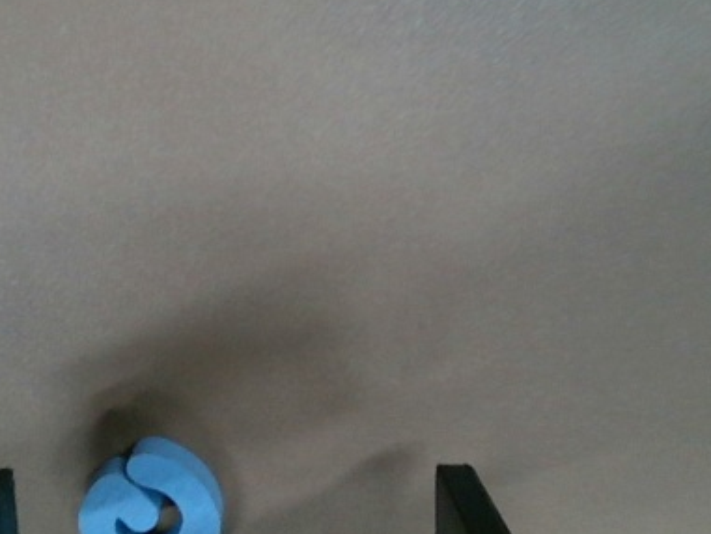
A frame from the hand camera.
[request] What's the camera depth reading for the blue round letter at pixel (152, 516)? Roughly is fine.
[reply] The blue round letter at pixel (152, 516) sits 160 mm from the camera.
[request] What's the camera depth reading for point (66, 34)? Roughly is fine.
[reply] Point (66, 34) sits 146 mm from the camera.
[request] What's the camera depth reading for point (198, 295)? Roughly is fine.
[reply] Point (198, 295) sits 160 mm from the camera.
